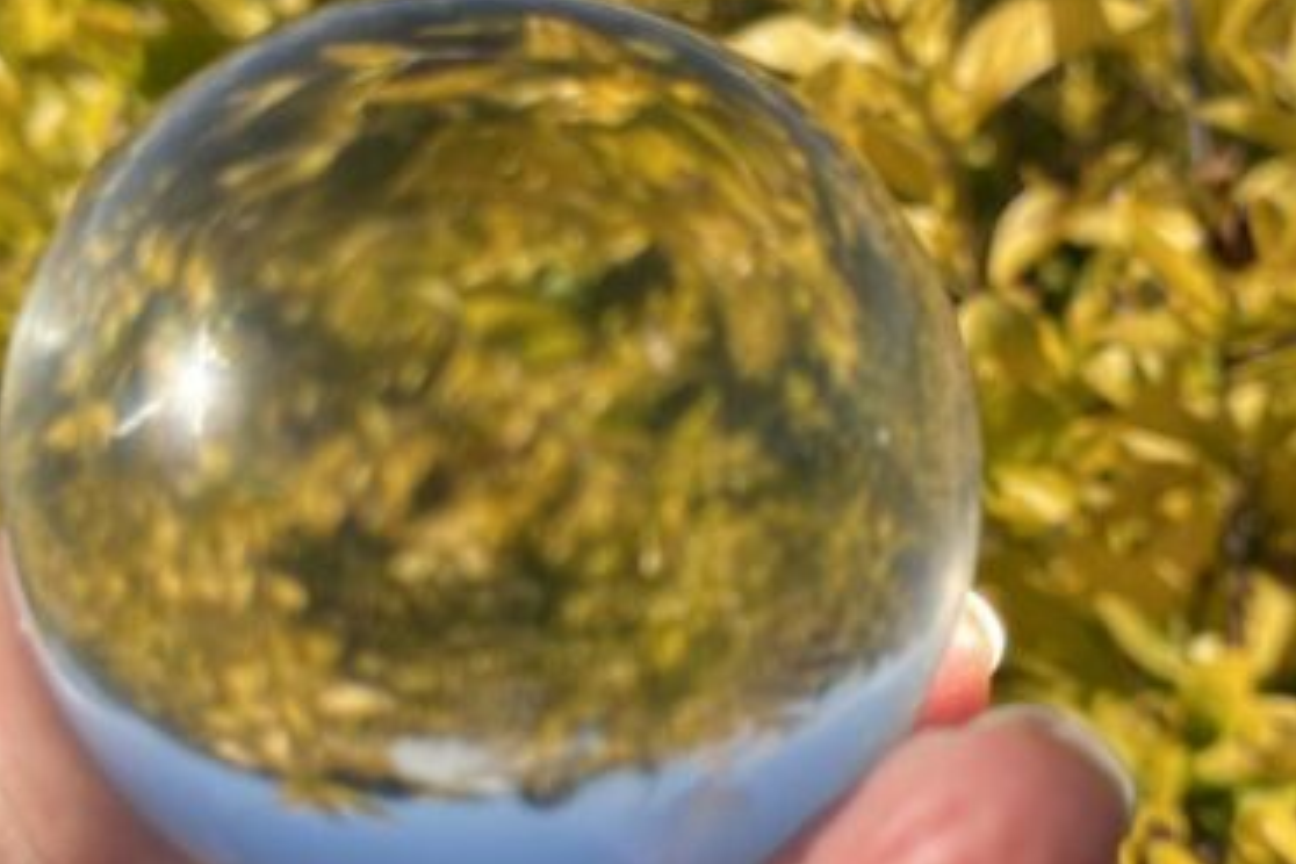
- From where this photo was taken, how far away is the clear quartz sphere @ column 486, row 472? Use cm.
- 17.1 cm.
